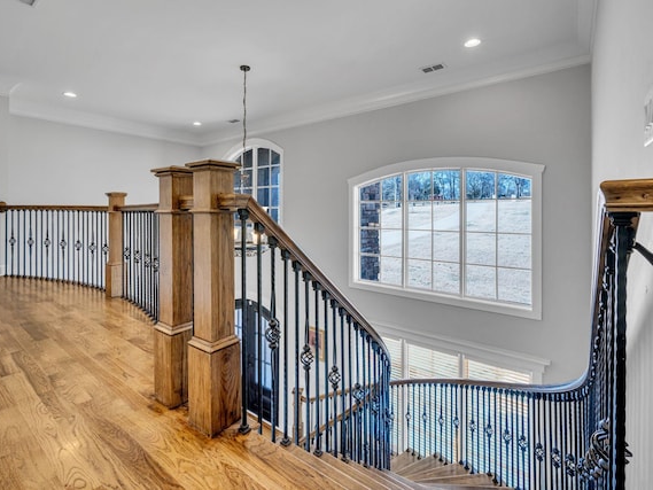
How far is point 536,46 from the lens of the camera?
388cm

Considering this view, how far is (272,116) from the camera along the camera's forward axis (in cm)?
652

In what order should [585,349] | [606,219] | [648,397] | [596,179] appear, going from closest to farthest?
[606,219], [648,397], [596,179], [585,349]

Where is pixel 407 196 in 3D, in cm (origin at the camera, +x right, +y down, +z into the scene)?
(112, -67, 520)

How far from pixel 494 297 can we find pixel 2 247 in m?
6.56

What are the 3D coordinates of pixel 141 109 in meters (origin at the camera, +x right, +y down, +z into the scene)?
(-3.04, -2.23, 6.17)

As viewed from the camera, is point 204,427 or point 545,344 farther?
point 545,344

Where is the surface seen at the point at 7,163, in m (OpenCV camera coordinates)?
(-4.56, -1.17, 5.34)

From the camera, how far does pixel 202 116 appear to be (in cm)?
657

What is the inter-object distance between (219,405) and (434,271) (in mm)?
3853

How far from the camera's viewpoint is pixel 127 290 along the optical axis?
4.02 meters

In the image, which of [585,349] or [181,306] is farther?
[585,349]

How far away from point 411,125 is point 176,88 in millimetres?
3288

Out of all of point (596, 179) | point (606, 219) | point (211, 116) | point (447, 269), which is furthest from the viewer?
point (211, 116)

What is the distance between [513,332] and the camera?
4265mm

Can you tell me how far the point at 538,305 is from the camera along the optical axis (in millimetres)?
4107

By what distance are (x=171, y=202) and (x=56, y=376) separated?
1259mm

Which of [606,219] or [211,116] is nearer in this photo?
[606,219]

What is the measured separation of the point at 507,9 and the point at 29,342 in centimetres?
460

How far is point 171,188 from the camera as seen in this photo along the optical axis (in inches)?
70.5

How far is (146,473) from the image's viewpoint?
136cm

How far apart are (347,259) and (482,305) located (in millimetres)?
2052

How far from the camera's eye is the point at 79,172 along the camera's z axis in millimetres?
6442
